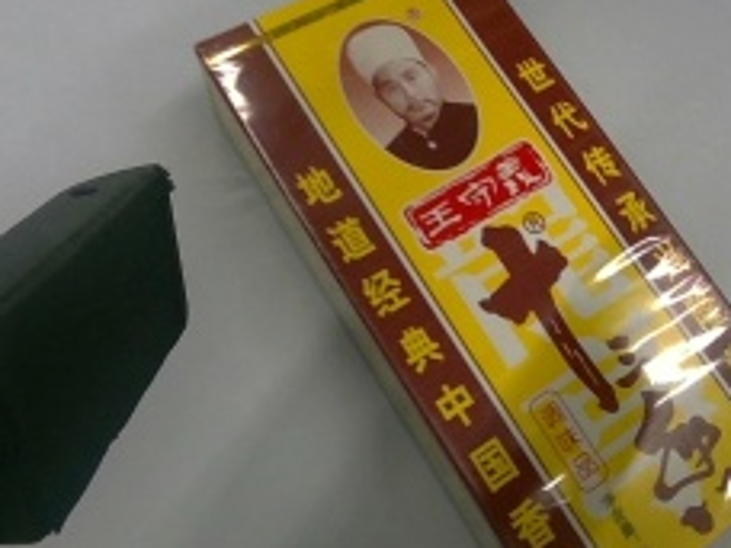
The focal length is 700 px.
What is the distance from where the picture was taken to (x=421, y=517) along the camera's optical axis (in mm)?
129

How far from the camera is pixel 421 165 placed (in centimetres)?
12.3

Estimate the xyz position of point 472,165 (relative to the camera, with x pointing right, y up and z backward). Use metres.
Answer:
(0.020, 0.020, -0.123)

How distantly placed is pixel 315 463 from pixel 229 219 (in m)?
0.050

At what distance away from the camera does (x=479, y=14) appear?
0.132 m

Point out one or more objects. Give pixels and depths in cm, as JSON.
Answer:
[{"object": "box", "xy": [508, 283], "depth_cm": 11.8}]

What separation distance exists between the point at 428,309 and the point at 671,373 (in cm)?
4.4

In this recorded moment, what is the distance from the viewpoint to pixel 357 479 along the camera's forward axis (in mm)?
130

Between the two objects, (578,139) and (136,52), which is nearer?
(578,139)

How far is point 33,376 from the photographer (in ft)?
0.218

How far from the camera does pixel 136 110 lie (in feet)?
0.485

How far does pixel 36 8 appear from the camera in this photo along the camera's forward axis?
153mm

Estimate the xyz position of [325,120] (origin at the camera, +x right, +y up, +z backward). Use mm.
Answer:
(-7, 27, -124)

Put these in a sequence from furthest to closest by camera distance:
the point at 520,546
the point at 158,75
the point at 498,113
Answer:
the point at 158,75
the point at 498,113
the point at 520,546

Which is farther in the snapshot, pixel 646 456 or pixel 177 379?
pixel 177 379

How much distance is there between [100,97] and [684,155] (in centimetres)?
12.9

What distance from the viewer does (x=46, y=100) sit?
147mm
